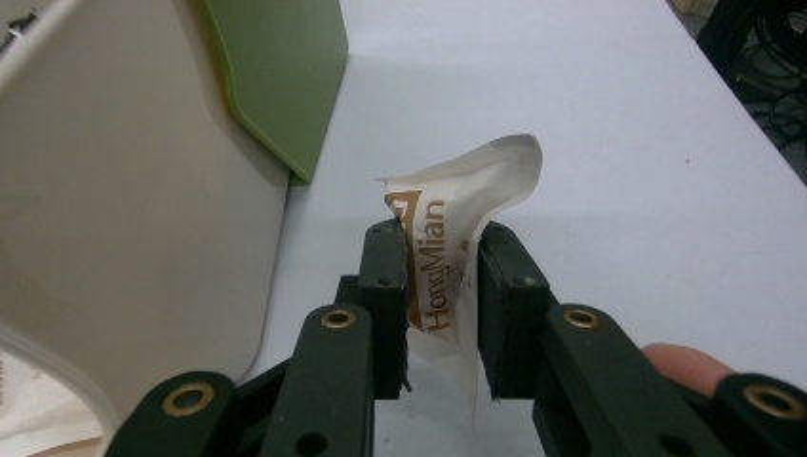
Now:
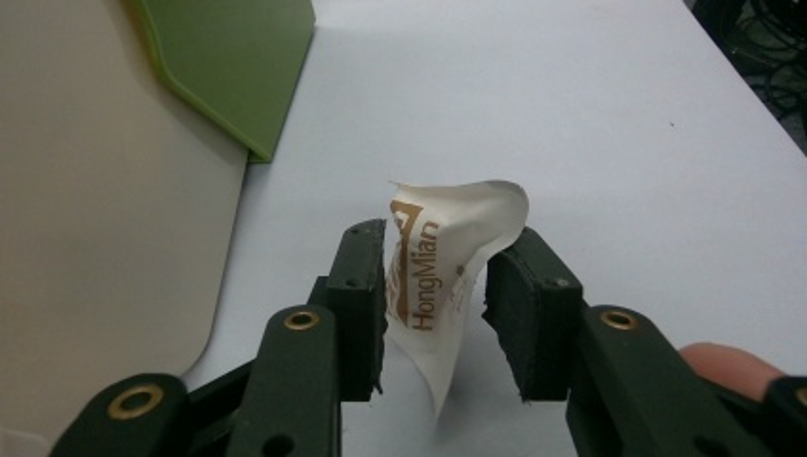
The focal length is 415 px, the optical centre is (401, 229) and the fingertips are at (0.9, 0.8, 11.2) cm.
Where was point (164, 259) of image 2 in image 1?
[226, 275]
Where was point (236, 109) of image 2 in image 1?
[286, 136]
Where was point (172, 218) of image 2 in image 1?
[233, 237]
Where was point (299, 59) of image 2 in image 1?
[335, 86]
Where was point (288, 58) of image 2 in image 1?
[326, 85]
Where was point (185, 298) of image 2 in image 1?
[240, 310]
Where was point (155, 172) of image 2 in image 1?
[222, 195]
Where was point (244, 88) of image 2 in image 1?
[292, 116]
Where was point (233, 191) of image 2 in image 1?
[276, 210]
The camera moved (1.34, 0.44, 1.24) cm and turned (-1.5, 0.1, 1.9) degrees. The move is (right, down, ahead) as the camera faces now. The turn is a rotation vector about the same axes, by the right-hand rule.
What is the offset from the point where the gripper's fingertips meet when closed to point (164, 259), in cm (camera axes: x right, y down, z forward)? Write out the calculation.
Same point in image 1: (226, 275)
Lens distortion: small
With the camera's turn undone = (226, 275) rotated by (1.5, -0.1, -1.9) degrees = (227, 270)
Shift in x = 227 − 164 = 63 px
Pixels from centre = 227 − 401 = -174 px
Depth = (focal length × move right − pixels from centre × move ahead) / shift = (415 × 1.34 − (-174) × 1.24) / 63 = (556.1 − (-215.76)) / 63 = 771.86 / 63 = 12.3 cm
Right of the camera = (x − centre x) × depth / focal length = (164 − 401) × 12.3 / 415 = -7.0 cm
Down from the camera = (y − centre y) × depth / focal length = (259 − 229) × 12.3 / 415 = 0.9 cm
Offset = (right, down, depth) − fingertips = (-7.0, 0.9, 12.3) − (0.9, 0.8, 11.2) = (-7.9, 0.1, 1.1) cm
Between the fingers? no
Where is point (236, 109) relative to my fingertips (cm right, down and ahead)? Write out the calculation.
Same point in image 1: (286, 136)
Lens distortion: small
With the camera's turn undone = (286, 136) rotated by (1.5, -0.1, -1.9) degrees = (281, 128)
Shift in x = 281 − 236 = 45 px
Pixels from centre = 281 − 401 = -120 px
Depth = (focal length × move right − pixels from centre × move ahead) / shift = (415 × 1.34 − (-120) × 1.24) / 45 = (556.1 − (-148.8)) / 45 = 704.9 / 45 = 15.7 cm
Right of the camera = (x − centre x) × depth / focal length = (236 − 401) × 15.7 / 415 = -6.2 cm
Down from the camera = (y − centre y) × depth / focal length = (109 − 229) × 15.7 / 415 = -4.5 cm
Offset = (right, down, depth) − fingertips = (-6.2, -4.5, 15.7) − (0.9, 0.8, 11.2) = (-7.1, -5.3, 4.5) cm
Between the fingers? no
